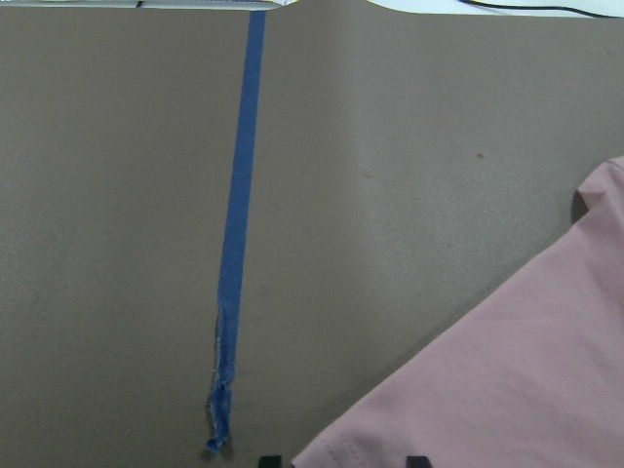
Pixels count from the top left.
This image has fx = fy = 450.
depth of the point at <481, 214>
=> 21.6 cm
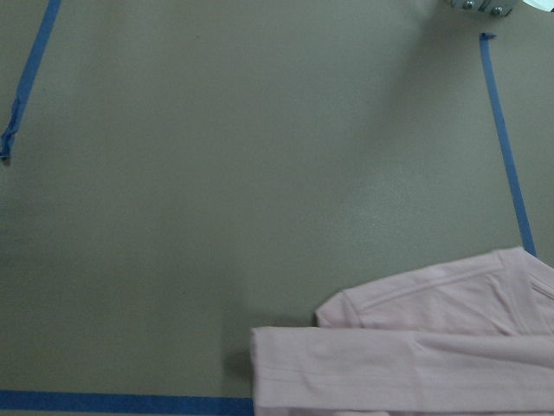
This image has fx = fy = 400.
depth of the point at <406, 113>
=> 35.3 cm
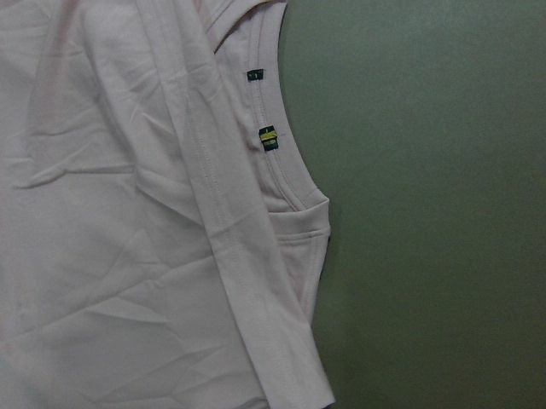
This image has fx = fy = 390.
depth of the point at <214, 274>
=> 30.0 cm
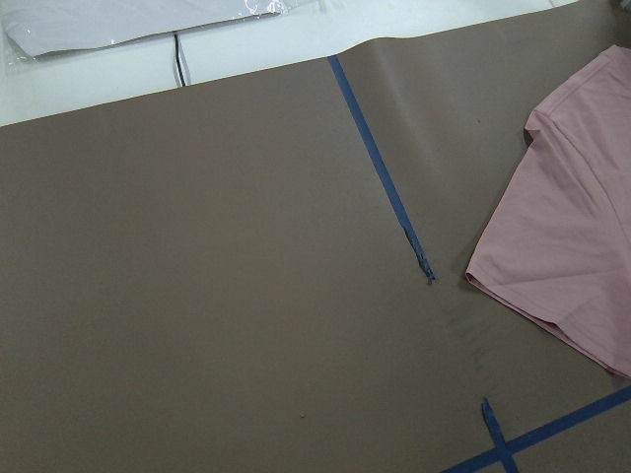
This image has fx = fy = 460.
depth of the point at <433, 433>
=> 36.7 cm
